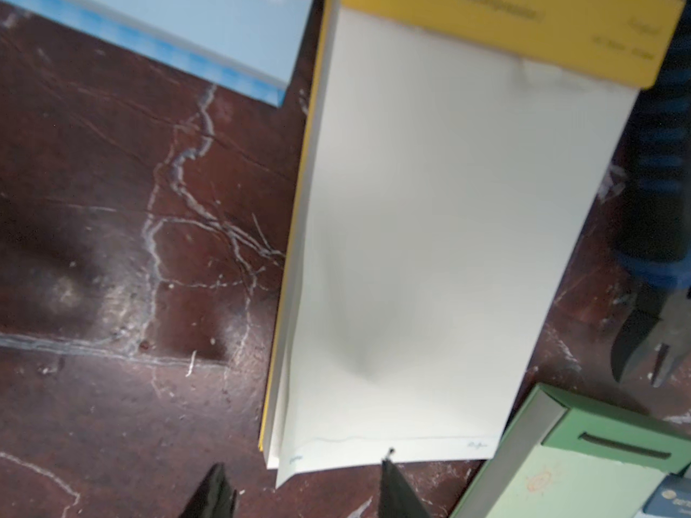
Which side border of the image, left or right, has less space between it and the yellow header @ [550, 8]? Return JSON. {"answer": "right"}
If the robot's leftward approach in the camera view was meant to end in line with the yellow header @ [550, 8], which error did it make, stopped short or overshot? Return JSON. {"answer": "overshot"}
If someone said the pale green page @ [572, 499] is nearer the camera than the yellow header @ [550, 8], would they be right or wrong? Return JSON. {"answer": "wrong"}
